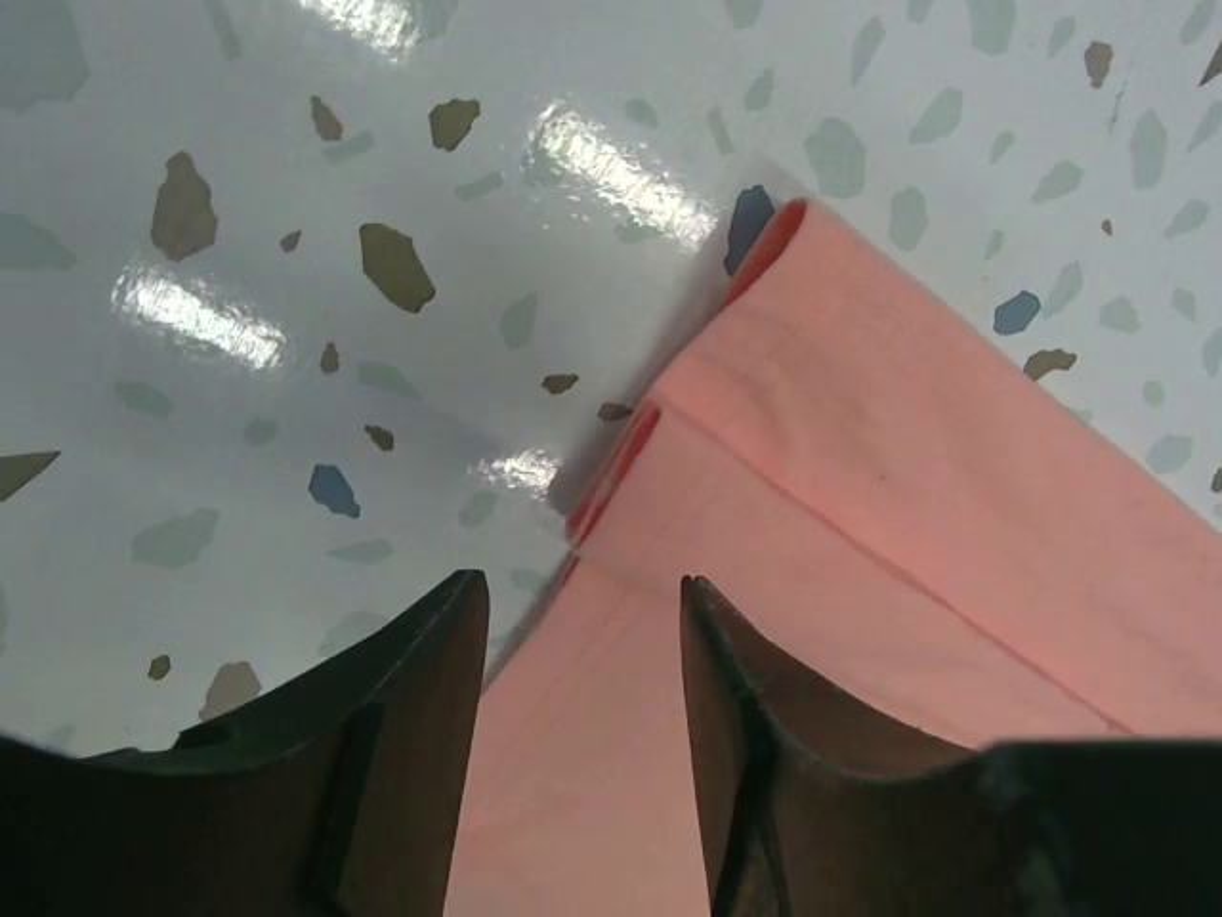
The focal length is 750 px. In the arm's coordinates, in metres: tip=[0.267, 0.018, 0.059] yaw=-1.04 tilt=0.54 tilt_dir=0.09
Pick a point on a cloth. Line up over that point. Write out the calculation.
Cloth: pixel (905, 514)
Spot straight below the gripper: (540, 492)
Offset right in the image ≈ 0.113 m
Offset up in the image ≈ -0.019 m
Image right, in the arm's axes = (cos(yaw), sin(yaw)) = (cos(-1.04), sin(-1.04)) = (0.506, -0.862)
Image up, in the arm's axes = (-sin(yaw), cos(yaw)) = (0.862, 0.506)
Move = offset right · image right + offset up · image up = 0.113 · (0.506, -0.862) + (-0.019) · (0.862, 0.506) = (0.041, -0.107) m
Goal = tip + move = (0.267, 0.018) + (0.041, -0.107) = (0.308, -0.089) m
Length of the move = √(0.041² + (-0.107)²) = 0.115 m
Lined up before the move (within 0.02 m)? 0.115 ≥ 0.02, so no
